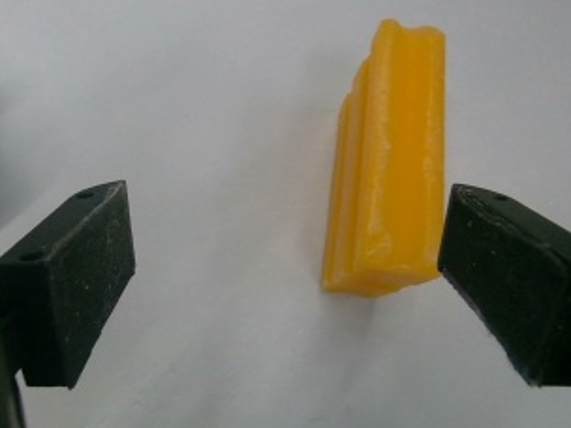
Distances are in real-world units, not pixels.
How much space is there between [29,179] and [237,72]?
0.128 meters

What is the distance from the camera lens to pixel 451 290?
0.694 ft

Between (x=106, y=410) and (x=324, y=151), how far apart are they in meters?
0.166

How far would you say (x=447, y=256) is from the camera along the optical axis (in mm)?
103

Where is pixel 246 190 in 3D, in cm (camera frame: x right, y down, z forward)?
(-2.1, -1.2, 21.5)

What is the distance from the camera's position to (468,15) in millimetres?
267

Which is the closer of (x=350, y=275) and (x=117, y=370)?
(x=350, y=275)

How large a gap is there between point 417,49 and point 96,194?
0.457ft

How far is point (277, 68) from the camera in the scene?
24.0 centimetres

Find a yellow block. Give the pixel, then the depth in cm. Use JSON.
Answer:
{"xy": [387, 160], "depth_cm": 15.0}

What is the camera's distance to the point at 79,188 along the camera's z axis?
203 mm

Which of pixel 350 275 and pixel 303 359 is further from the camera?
pixel 303 359

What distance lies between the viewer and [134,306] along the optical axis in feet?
0.618

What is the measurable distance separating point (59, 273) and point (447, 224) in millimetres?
87

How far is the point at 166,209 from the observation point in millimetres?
206

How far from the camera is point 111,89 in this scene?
22.4 cm

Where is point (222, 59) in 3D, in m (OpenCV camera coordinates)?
(-0.037, -0.092, 0.238)
